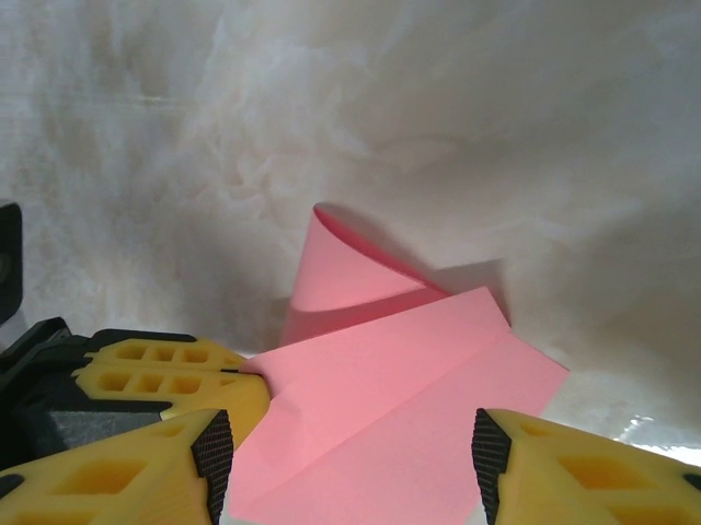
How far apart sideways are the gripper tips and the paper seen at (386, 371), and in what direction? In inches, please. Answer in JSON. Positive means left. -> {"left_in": -0.5}
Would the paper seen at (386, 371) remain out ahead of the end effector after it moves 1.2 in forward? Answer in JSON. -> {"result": true}
